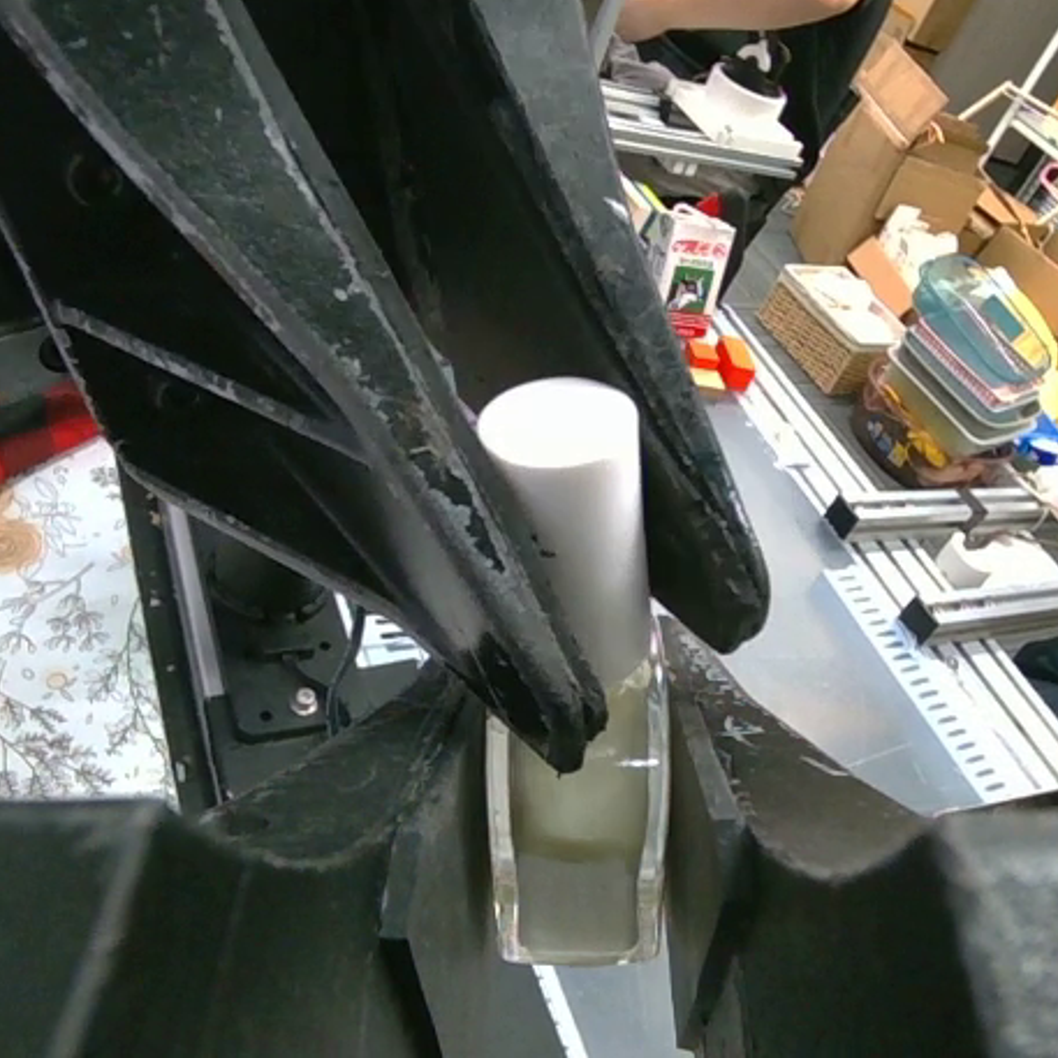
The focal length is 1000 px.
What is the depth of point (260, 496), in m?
0.122
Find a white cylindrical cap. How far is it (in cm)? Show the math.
Position in the image: (556, 427)
Edges: (538, 379), (647, 622)
Span in the image = √((647 − 538)² + (622 − 379)²) = 266 px
True span ≈ 2.8 cm
Distance = focal length × true span ÷ span in the image = 1000 × 2.8 ÷ 266 = 10.5 cm
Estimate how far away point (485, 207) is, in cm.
10.6
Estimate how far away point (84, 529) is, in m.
0.568
